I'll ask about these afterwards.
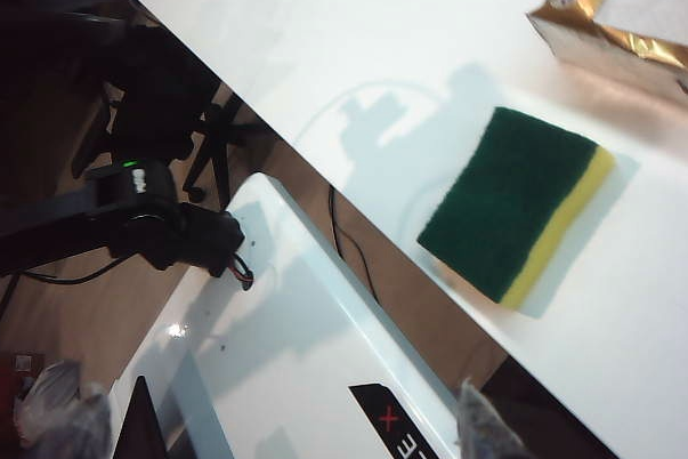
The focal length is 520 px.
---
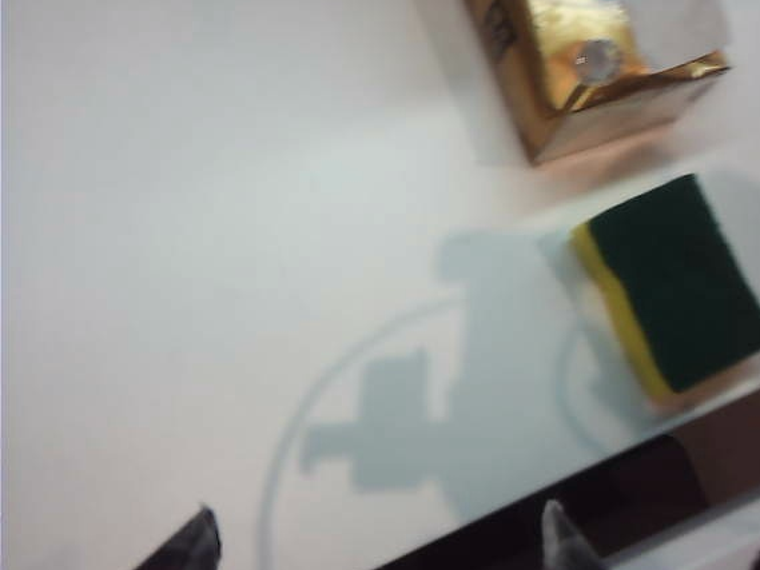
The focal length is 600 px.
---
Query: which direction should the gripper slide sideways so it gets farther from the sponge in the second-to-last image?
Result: left
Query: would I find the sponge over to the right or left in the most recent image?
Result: right
